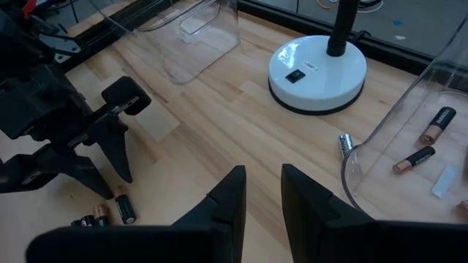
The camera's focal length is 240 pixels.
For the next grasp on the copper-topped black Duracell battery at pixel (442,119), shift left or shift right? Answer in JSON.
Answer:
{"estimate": "right"}
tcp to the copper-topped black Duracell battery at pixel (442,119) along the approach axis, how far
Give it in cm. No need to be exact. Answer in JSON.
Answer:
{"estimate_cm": 14}
